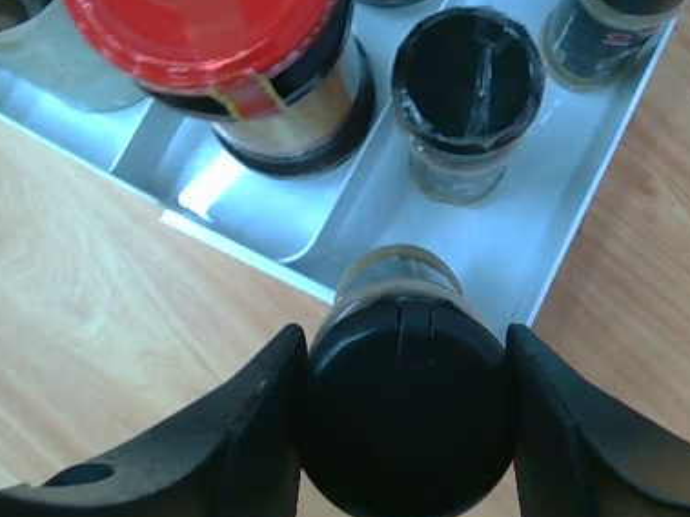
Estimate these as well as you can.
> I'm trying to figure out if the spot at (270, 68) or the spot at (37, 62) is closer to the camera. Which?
the spot at (270, 68)
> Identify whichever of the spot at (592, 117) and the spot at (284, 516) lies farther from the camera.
the spot at (592, 117)
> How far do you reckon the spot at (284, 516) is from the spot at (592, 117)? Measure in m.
0.223 metres
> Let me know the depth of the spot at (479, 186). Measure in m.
0.249 metres
